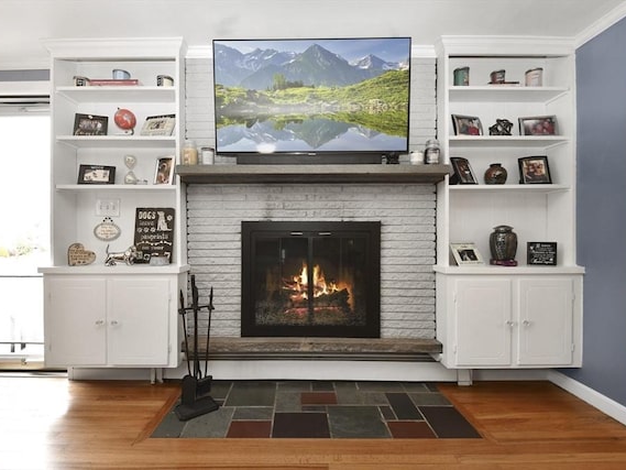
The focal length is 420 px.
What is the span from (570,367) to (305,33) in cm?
295

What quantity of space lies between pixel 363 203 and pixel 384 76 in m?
0.91

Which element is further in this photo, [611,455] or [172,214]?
[172,214]

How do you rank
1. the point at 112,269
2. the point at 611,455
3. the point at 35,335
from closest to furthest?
1. the point at 611,455
2. the point at 112,269
3. the point at 35,335

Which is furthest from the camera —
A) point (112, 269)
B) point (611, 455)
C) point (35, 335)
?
point (35, 335)

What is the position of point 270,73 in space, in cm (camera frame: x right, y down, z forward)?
(-30, -112, 289)

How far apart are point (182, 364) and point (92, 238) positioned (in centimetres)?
119

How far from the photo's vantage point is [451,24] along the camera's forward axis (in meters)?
2.80

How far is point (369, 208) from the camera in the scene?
126 inches

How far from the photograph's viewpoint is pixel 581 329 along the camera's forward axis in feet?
9.56

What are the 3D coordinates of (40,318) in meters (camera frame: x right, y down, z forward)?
(-2.29, 0.70, 3.44)

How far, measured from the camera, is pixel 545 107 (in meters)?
3.23

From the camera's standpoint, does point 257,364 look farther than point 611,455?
Yes

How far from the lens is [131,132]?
3097 millimetres

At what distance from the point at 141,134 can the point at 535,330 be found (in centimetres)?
317

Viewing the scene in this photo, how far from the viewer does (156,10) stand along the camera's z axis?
101 inches

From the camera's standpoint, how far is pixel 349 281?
3.22 meters

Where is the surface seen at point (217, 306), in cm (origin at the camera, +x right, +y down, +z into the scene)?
(-73, 55, 317)

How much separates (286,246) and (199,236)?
0.67 metres

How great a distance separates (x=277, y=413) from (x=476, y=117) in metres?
2.53

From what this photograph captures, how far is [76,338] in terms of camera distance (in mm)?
2878

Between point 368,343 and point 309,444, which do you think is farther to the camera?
point 368,343

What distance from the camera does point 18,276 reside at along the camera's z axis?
11.2 ft
